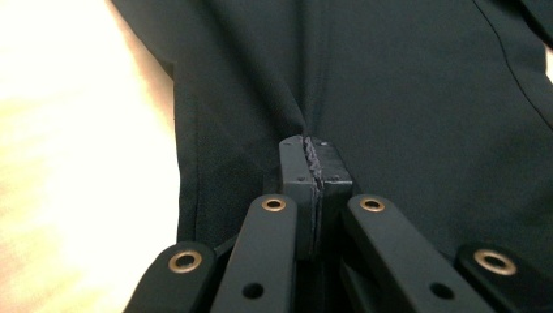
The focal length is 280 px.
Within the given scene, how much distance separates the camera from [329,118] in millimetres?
157

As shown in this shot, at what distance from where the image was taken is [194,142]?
10.5 centimetres

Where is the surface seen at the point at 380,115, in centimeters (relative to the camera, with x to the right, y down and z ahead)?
(6.1, -2.4, 16.7)

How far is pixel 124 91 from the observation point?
0.120 metres

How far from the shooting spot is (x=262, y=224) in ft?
0.215

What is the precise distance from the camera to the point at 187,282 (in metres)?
0.052

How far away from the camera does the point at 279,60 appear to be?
16.1 cm

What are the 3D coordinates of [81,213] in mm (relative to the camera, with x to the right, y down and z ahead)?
(-70, 20, 101)

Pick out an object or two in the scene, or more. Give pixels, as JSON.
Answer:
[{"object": "trousers", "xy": [403, 98]}]

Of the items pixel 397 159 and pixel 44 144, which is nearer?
pixel 44 144

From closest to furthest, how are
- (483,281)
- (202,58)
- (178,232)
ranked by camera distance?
1. (483,281)
2. (178,232)
3. (202,58)

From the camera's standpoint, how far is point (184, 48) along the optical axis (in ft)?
0.418

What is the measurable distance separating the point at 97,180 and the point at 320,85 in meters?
0.120

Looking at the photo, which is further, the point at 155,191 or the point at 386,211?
the point at 155,191

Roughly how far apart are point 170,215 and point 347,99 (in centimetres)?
11.8

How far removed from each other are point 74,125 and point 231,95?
6.3cm

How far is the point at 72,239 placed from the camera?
0.097 meters
